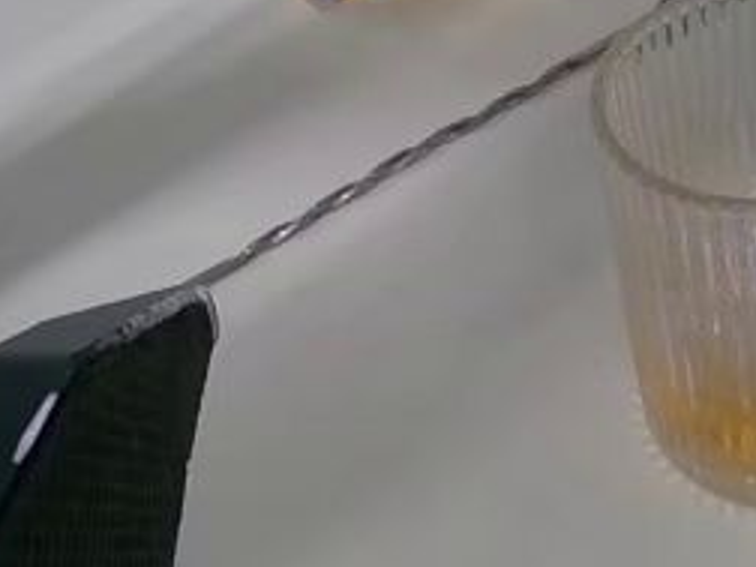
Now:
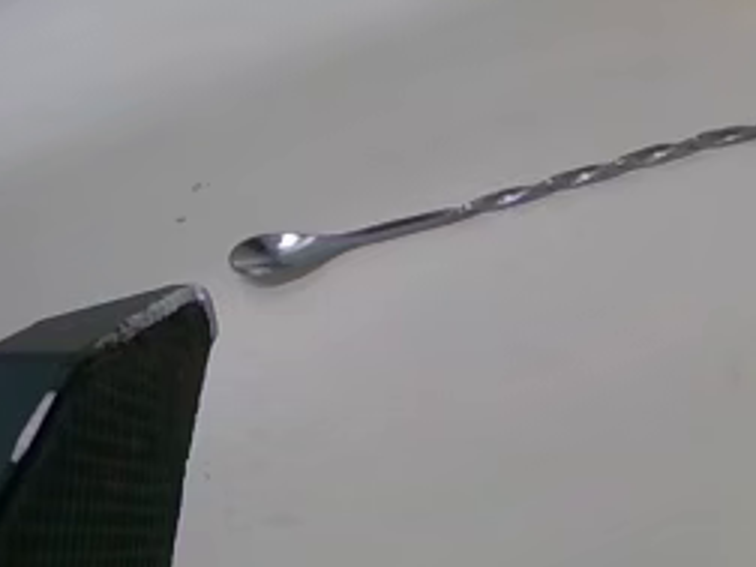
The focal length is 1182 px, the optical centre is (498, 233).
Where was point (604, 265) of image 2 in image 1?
[390, 260]
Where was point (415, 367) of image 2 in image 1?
[249, 397]
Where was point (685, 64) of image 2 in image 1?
[400, 85]
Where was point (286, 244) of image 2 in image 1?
hidden
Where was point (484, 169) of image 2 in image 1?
[251, 218]
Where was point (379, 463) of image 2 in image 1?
[246, 486]
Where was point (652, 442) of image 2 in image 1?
[485, 384]
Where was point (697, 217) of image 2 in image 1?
[456, 199]
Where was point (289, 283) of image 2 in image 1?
hidden
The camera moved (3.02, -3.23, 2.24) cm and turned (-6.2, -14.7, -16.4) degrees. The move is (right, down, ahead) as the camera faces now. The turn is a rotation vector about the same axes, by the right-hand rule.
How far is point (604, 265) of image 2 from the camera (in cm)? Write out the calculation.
Match in image 1: (390, 260)
Lens distortion: small
With the camera's turn undone = (390, 260) rotated by (6.2, 14.7, 16.4) degrees = (707, 144)
Parallax in y = 144 - 265 = -121 px
Pixels from centre = 144 - 233 = -89 px
Depth = (focal length * move down - pixels from centre * move ahead) / parallax = (1182 * (-3.23) - (-89) * 2.24) / (-121) = (-3817.86 - (-199.36)) / (-121) = -3618.5 / (-121) = 29.9 cm
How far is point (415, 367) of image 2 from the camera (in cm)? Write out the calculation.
Match in image 1: (249, 397)
Lens distortion: small
With the camera's turn undone = (249, 397) rotated by (6.2, 14.7, 16.4) degrees = (536, 235)
Parallax in y = 235 - 367 = -132 px
Pixels from centre = 235 - 233 = 2 px
Depth = (focal length * move down - pixels from centre * move ahead) / parallax = (1182 * (-3.23) - 2 * 2.24) / (-132) = (-3817.86 - 4.48) / (-132) = -3822.34 / (-132) = 29.0 cm
